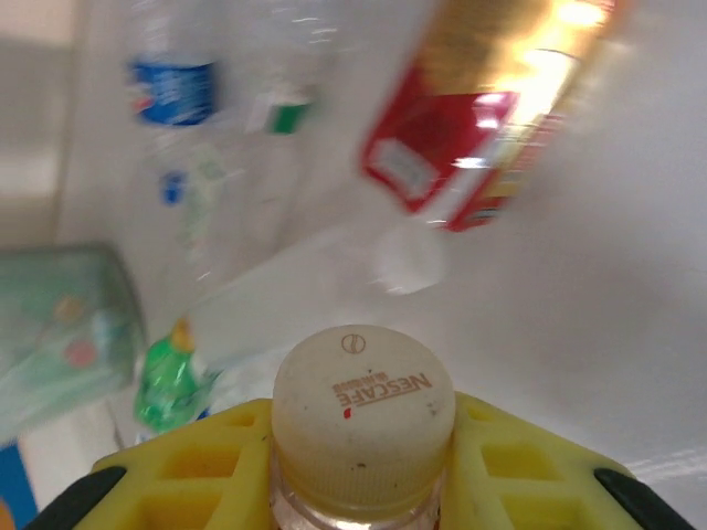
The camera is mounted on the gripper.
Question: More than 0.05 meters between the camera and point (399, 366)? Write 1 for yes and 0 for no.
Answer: 1

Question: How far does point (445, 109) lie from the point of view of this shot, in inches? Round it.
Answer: About 6 inches

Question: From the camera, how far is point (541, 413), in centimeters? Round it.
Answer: About 20 centimeters

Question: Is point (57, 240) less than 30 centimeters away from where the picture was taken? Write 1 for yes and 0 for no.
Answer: 0

